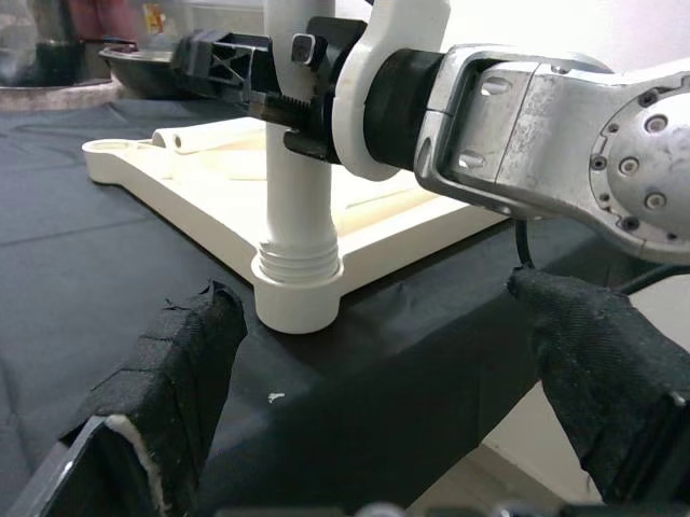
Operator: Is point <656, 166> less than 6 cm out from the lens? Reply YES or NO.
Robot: NO
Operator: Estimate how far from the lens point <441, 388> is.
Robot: 28.9 cm
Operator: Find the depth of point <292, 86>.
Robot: 18.7 cm
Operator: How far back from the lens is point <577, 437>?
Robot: 8.0 cm
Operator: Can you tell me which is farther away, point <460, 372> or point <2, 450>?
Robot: point <460, 372>
